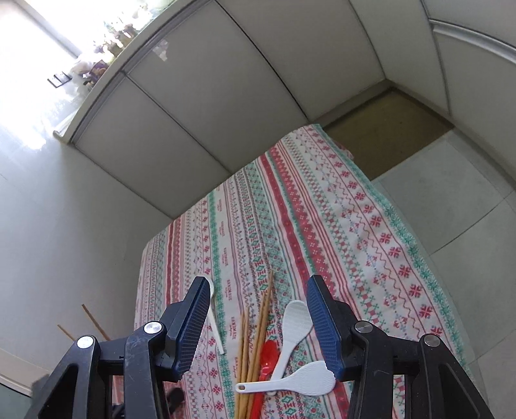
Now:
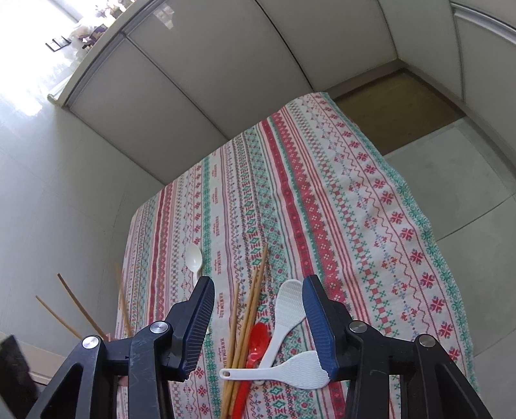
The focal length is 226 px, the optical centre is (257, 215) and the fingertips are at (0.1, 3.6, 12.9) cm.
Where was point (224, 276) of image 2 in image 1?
[234, 301]
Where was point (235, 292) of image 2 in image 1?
[245, 315]
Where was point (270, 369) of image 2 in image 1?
[281, 380]
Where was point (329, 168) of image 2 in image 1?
[323, 198]
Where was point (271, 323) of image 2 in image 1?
[279, 340]
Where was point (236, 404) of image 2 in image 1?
[251, 415]
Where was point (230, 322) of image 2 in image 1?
[242, 343]
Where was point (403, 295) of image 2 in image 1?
[394, 305]
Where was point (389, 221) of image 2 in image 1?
[378, 242]
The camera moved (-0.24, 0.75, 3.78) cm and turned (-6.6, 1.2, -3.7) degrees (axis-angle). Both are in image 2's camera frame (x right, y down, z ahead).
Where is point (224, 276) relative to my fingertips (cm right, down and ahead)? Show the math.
Same point in image 1: (234, 301)
Lens distortion: small
Without the rotation = (234, 301) rotated by (6.6, -1.2, 3.7) degrees = (226, 271)
Shift in y = 271 - 276 = -5 px, too small to triangulate
Estimated depth: about 31.7 cm
Right of the camera: about -4.8 cm
Down from the camera: about 8.9 cm
Offset = (right, down, depth) - fingertips = (-4.8, 8.9, 31.7) - (0.1, 3.6, 12.9) = (-4.9, 5.3, 18.8) cm
Between the fingers? no
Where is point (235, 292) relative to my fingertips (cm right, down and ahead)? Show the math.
Same point in image 1: (245, 315)
Lens distortion: small
Without the rotation = (245, 315) rotated by (6.6, -1.2, 3.7) degrees = (235, 284)
Shift in y = 284 - 292 = -8 px, too small to triangulate
Estimated depth: about 29.3 cm
Right of the camera: about -3.0 cm
Down from the camera: about 10.5 cm
Offset = (right, down, depth) - fingertips = (-3.0, 10.5, 29.3) - (0.1, 3.6, 12.9) = (-3.1, 6.9, 16.4) cm
Between the fingers? no
